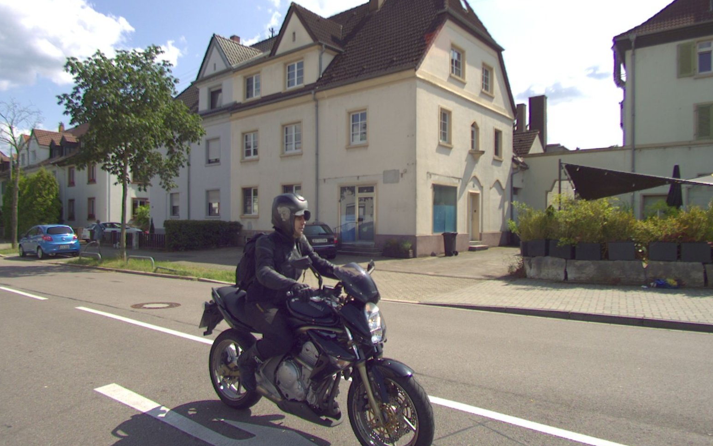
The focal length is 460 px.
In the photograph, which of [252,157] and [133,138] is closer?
[133,138]

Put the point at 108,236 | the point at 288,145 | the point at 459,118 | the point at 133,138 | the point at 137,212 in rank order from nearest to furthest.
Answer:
the point at 133,138, the point at 459,118, the point at 288,145, the point at 108,236, the point at 137,212

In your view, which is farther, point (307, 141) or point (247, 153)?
point (247, 153)

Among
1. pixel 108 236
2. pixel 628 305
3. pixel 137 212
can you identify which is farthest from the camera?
pixel 137 212

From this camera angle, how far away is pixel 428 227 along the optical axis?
19.0 meters

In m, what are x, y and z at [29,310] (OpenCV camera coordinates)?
(-5.56, 1.46, 7.46)

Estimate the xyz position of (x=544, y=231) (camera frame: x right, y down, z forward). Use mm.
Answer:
(4847, 204, 12444)

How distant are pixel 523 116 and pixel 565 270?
31524 millimetres

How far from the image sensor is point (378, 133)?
759 inches

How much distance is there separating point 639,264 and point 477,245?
38.3ft

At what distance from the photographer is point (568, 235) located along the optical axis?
11.8m

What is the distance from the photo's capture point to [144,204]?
126ft

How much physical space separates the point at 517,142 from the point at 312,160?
1504 cm

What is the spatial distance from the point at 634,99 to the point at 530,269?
671 inches

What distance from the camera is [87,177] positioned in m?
38.0

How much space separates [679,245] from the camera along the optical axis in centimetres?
1070

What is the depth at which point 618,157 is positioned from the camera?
25145 mm

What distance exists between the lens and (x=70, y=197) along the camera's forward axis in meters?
40.4

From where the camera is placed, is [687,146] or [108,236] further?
[108,236]

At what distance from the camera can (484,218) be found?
2343cm

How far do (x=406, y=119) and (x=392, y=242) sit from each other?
479 centimetres

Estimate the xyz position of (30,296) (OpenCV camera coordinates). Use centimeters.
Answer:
(-680, 148, 912)

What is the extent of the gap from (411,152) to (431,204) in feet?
7.45
